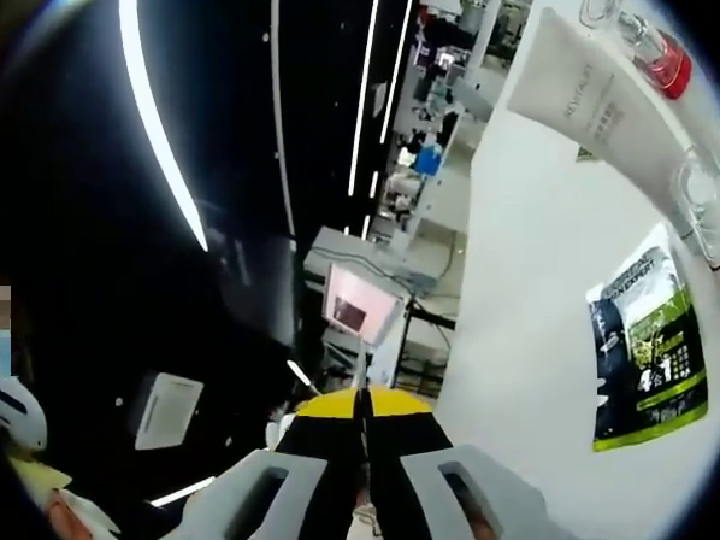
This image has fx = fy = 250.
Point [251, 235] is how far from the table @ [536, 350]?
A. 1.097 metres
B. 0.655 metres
B
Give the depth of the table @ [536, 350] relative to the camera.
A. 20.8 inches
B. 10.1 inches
B
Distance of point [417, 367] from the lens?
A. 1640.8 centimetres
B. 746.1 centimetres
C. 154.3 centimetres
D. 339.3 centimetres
C
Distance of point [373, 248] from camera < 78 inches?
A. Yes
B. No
B
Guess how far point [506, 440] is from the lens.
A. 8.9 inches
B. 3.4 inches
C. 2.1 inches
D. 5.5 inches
A
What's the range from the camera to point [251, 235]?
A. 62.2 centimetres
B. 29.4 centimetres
A
